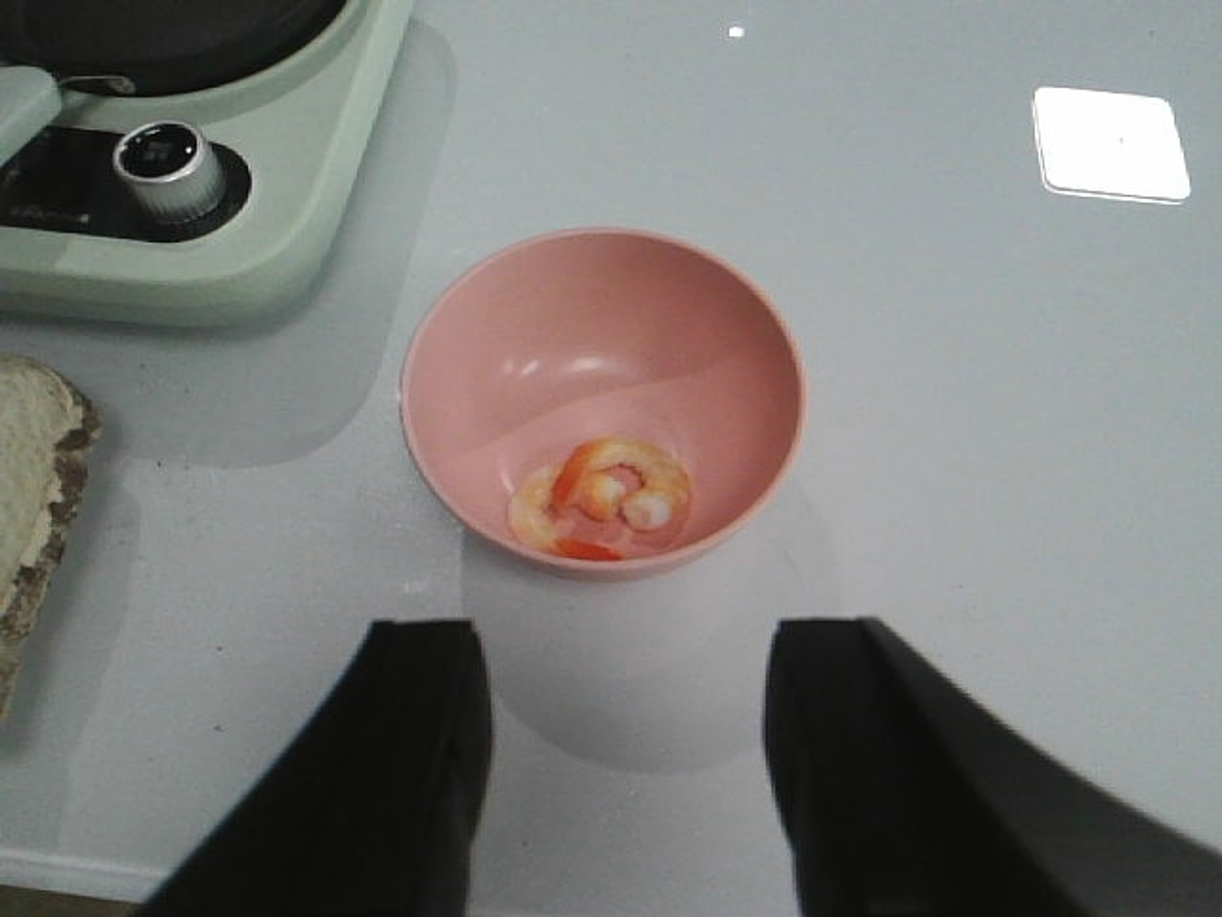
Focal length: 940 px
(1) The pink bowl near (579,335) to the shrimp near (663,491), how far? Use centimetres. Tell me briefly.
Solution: About 7.1 cm apart.
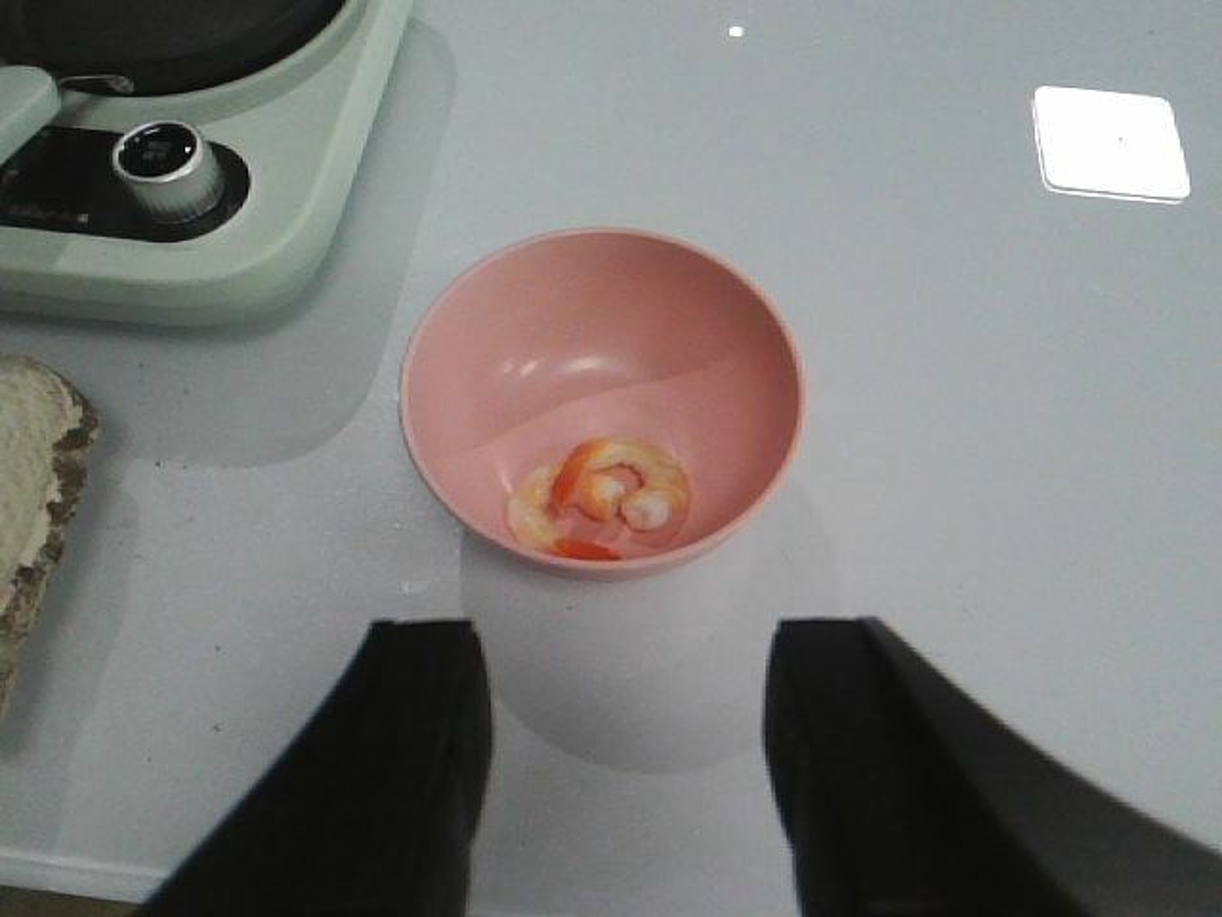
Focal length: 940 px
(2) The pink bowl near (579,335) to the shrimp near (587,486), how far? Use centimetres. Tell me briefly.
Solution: About 6.3 cm apart.
